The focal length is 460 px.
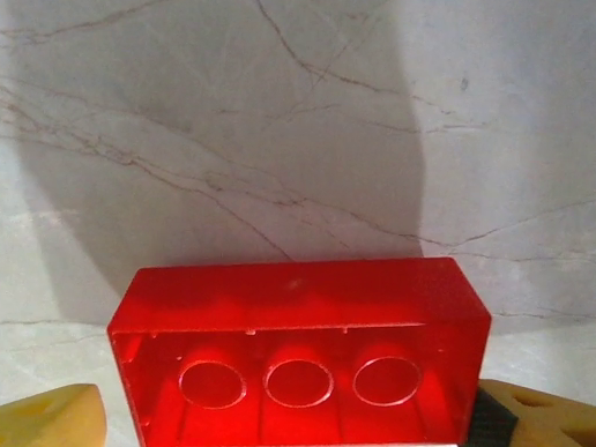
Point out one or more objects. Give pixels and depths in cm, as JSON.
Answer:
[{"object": "glossy brick", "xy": [300, 351], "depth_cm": 8.0}]

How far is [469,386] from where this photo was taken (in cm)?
8.4

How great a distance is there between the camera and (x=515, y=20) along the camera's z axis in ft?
0.25

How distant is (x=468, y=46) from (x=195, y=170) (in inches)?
2.09

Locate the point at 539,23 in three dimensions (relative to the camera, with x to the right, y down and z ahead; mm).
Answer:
(40, -33, 78)

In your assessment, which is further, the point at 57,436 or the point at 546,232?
the point at 546,232

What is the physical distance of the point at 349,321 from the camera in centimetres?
7.8

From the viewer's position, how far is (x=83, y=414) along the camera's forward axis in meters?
0.08

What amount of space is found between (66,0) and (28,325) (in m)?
0.07

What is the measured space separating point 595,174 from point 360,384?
0.06 metres

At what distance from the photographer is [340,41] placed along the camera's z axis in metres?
0.08

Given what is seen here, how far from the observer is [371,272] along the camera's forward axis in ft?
0.30

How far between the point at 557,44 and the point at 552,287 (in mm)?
51

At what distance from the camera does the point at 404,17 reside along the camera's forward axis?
0.251 ft

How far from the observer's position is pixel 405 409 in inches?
3.40

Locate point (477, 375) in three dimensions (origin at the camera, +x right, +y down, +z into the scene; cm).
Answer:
(3.2, 2.8, 8.3)

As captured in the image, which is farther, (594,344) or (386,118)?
(594,344)
